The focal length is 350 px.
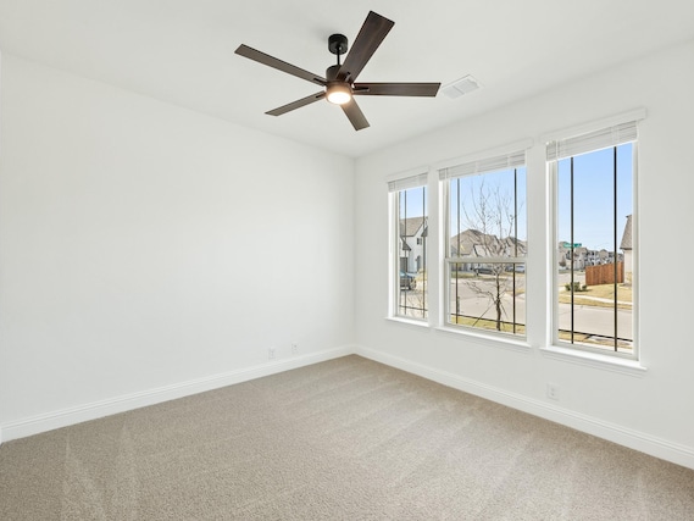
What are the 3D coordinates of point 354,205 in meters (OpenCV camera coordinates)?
(0.11, -0.78, 4.91)

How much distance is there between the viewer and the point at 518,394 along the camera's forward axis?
3104 millimetres

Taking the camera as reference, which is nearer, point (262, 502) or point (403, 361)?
point (262, 502)

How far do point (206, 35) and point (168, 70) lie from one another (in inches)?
24.2

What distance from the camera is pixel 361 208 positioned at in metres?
4.81

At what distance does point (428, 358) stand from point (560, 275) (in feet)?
5.31

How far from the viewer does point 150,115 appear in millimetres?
3165

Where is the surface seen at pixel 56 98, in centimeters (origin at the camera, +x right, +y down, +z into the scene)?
(-226, -126, 271)

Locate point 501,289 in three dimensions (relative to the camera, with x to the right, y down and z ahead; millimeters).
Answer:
(1554, 294, 3466)

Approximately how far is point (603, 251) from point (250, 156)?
11.4ft

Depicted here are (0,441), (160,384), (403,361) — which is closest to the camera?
(0,441)

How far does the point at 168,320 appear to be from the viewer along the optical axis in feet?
10.8

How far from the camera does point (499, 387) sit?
3.25m

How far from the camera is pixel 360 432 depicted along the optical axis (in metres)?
2.71

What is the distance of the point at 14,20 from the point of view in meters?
2.17

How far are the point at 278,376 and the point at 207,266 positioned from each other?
4.80 ft

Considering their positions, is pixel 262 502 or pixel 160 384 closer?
pixel 262 502

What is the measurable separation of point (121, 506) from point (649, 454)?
335 cm

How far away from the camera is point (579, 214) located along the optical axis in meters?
2.88

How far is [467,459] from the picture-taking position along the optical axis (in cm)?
234

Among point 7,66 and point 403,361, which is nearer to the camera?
point 7,66

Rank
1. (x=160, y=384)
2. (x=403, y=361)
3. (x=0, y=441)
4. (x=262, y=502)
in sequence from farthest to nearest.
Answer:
(x=403, y=361)
(x=160, y=384)
(x=0, y=441)
(x=262, y=502)

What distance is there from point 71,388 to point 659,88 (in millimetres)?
4896
